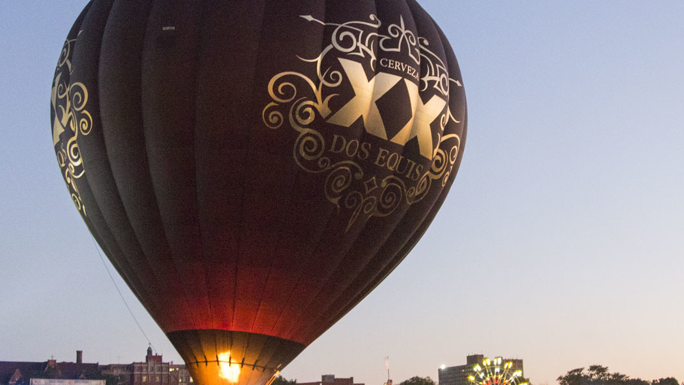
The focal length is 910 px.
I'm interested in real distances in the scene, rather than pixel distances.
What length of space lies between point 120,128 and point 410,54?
7018 millimetres

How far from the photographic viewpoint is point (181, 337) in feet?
73.3

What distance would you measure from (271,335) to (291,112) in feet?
18.1

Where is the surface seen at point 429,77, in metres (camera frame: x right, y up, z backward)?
(2.13, 2.78, -22.42)

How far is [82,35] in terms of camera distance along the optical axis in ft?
73.6

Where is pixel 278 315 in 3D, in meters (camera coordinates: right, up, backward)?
(-1.53, -2.96, -21.82)

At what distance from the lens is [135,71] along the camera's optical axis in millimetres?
20994

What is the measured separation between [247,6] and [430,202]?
22.2 feet

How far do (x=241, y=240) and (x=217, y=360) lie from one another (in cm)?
316

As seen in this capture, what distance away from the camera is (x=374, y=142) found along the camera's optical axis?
21.3 meters

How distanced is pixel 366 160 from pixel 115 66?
6.12 metres

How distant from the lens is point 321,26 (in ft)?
68.7

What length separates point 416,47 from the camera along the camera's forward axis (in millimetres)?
22305

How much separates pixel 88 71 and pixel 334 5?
19.8 feet

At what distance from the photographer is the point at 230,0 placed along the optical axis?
20.9 m

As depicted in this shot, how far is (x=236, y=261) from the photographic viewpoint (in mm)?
21069

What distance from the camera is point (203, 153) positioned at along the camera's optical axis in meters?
20.5

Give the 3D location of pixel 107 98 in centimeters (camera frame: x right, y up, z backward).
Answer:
(-541, 214, -2134)
